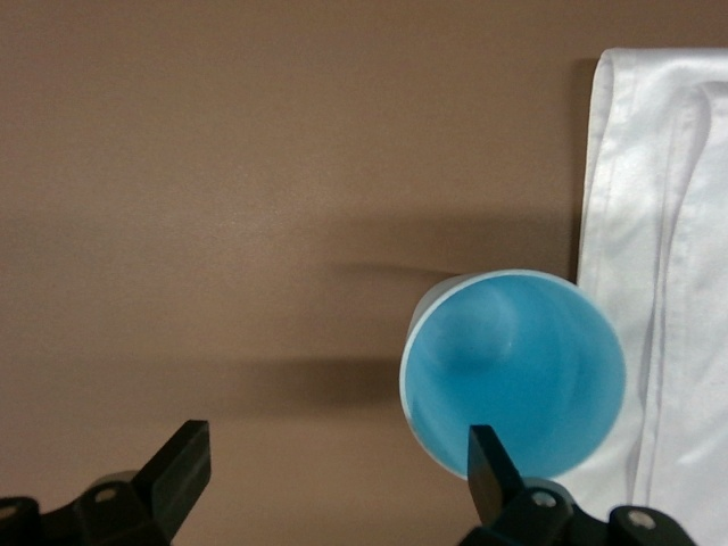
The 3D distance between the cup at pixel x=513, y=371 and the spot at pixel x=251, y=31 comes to 213 mm.
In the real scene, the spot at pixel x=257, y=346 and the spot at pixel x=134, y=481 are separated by 118 mm, point to point.
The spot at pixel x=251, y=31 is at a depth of 218 mm.
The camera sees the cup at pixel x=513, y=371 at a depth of 218 mm.
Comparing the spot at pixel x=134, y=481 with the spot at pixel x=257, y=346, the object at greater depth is the spot at pixel x=257, y=346.
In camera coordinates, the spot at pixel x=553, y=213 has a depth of 223 mm.
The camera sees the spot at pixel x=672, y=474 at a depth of 233 mm.
